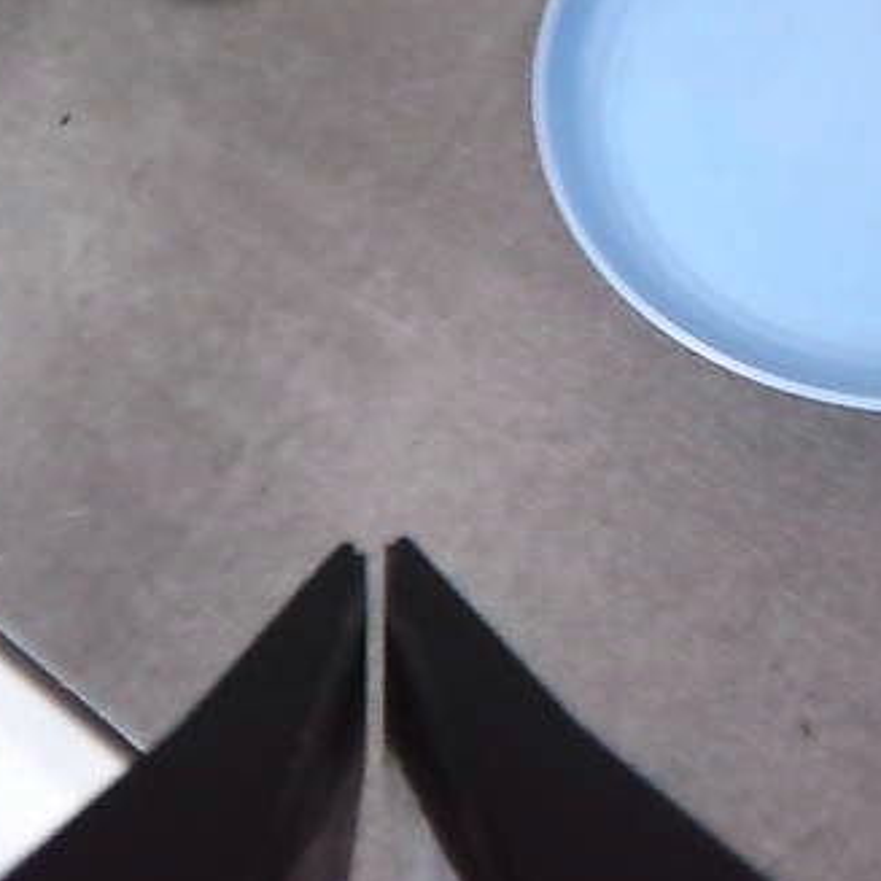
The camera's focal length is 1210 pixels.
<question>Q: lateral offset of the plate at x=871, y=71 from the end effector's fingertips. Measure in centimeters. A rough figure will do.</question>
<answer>Right 14 cm.</answer>
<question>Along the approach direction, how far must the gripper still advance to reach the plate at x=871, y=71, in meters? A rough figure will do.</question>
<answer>0.24 m.</answer>
